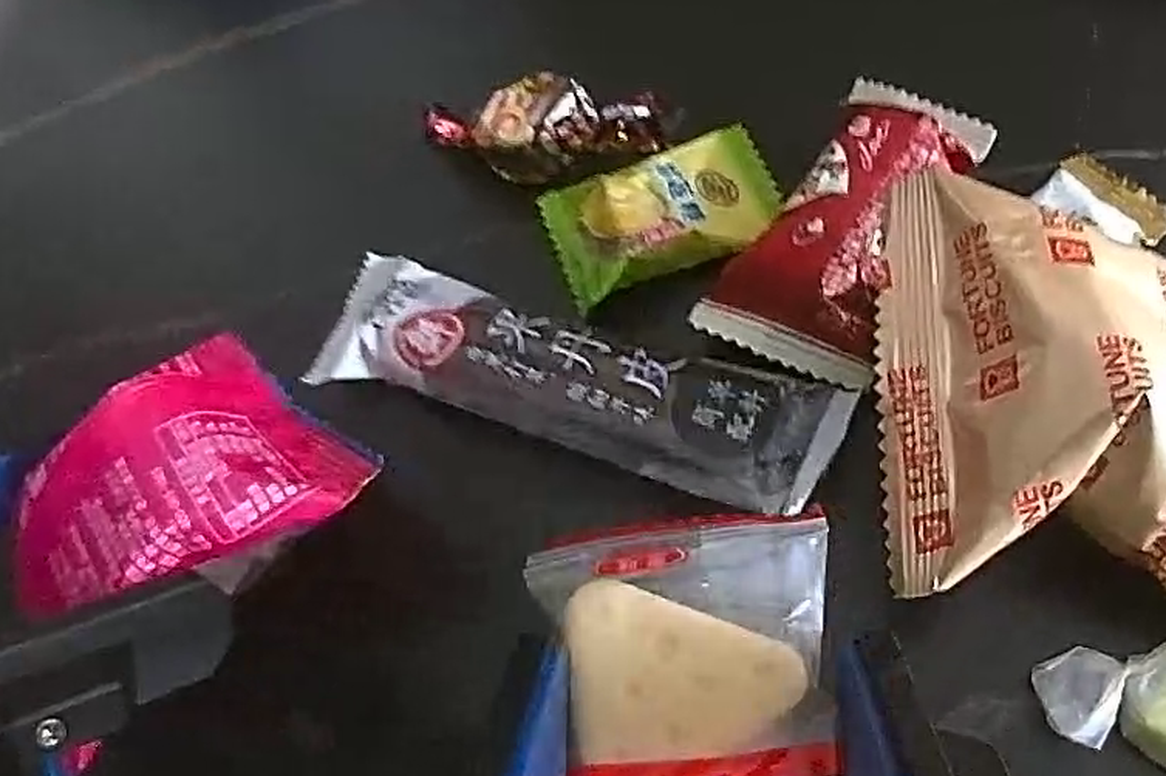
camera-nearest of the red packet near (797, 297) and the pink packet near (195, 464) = the pink packet
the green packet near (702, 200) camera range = 18.6 cm
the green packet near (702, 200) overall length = 4.7 cm
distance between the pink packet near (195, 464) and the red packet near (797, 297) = 10.5 cm
